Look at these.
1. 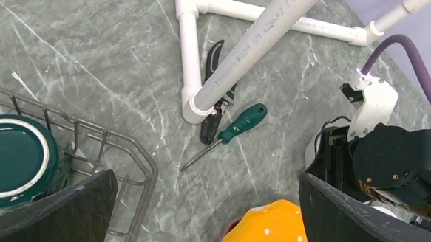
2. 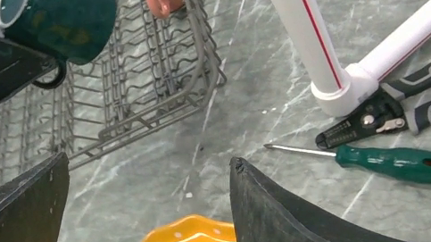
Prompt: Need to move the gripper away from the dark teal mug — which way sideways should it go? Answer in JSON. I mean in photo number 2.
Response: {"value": "right"}

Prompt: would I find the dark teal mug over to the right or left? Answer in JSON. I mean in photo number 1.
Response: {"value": "left"}

